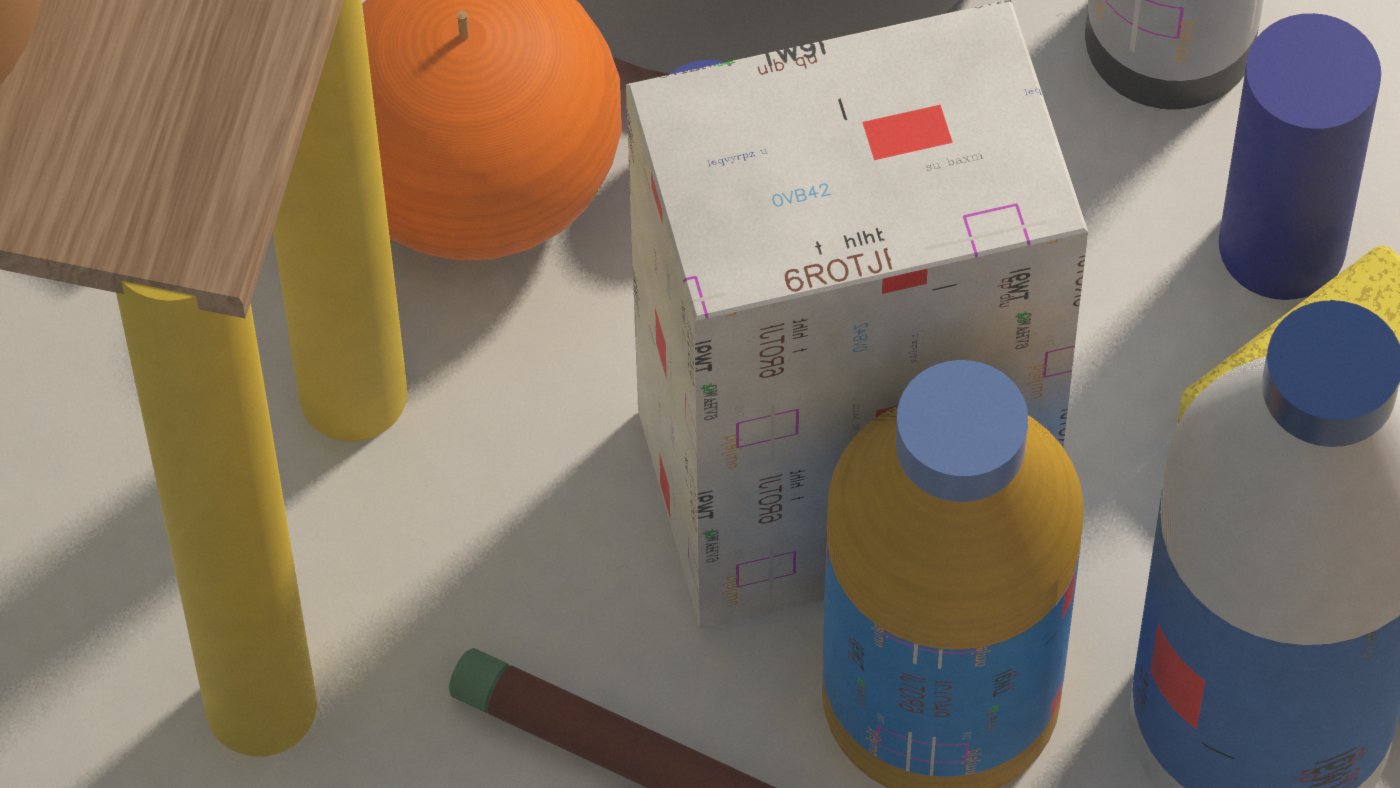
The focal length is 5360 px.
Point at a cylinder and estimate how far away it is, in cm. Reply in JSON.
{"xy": [1298, 155], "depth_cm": 134.3}
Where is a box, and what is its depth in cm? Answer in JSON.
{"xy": [835, 273], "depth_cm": 122.5}
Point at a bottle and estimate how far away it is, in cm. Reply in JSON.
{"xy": [1279, 569], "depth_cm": 121.4}
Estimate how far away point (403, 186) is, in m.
1.37
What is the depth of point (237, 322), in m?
1.16
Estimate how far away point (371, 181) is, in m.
1.29
